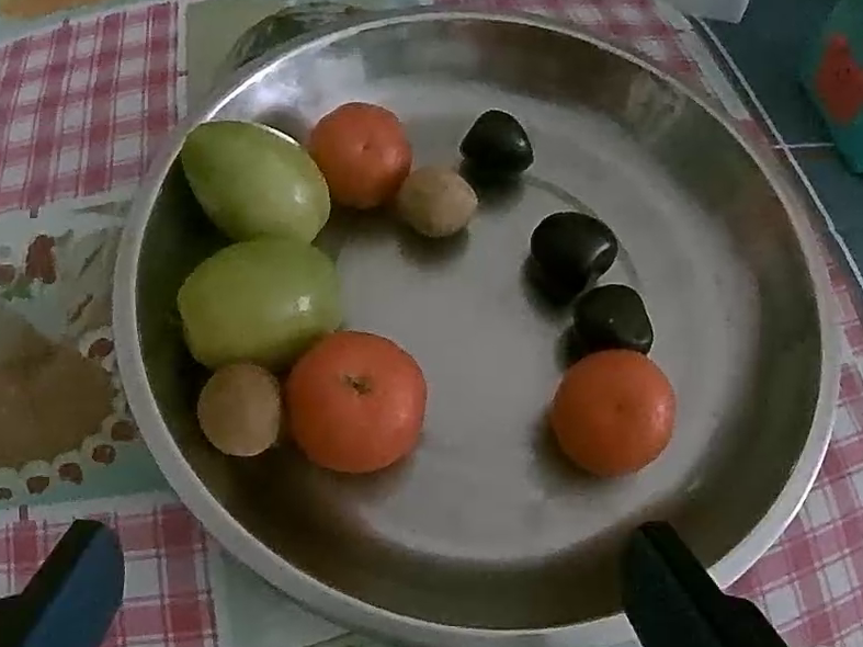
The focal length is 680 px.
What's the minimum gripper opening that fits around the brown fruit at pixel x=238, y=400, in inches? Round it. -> Around 1 in across.
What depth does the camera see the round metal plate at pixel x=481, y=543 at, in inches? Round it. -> Its depth is about 7 in.
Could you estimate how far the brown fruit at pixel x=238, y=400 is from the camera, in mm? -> Around 174 mm.
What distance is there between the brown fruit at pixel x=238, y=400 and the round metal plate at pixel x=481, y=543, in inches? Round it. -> Roughly 3 in.
